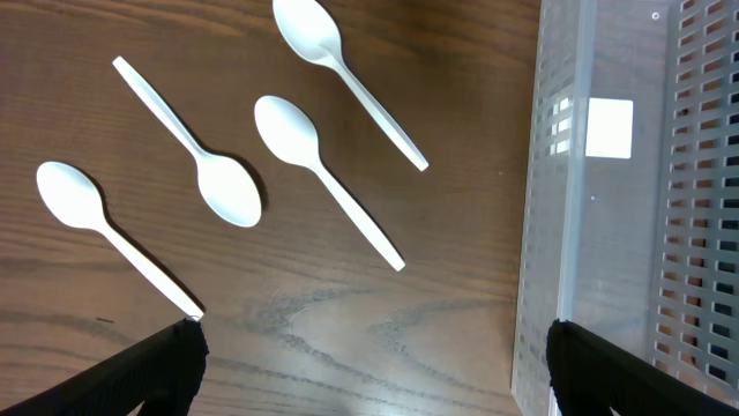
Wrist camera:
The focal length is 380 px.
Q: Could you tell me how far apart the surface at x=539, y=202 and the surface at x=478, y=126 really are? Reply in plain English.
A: That's roughly 7.6cm.
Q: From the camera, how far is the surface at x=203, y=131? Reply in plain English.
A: I'd estimate 28.5cm.
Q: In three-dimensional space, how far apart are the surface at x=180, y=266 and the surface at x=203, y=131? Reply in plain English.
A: 10.5cm or so.
